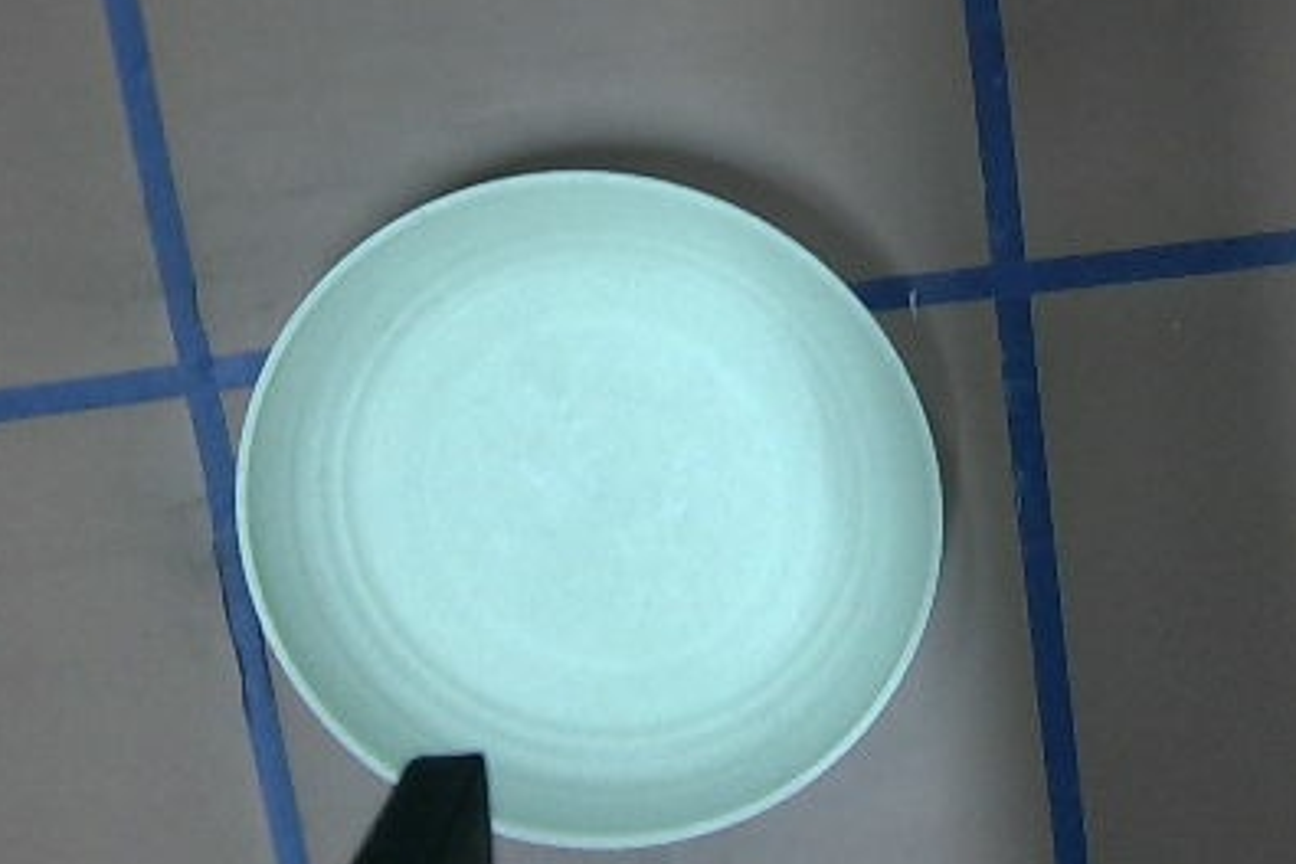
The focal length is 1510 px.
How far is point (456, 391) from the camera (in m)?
0.446
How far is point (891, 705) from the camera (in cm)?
46.3
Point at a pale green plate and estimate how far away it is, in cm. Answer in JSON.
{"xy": [590, 489], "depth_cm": 45.1}
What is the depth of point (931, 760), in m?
0.466
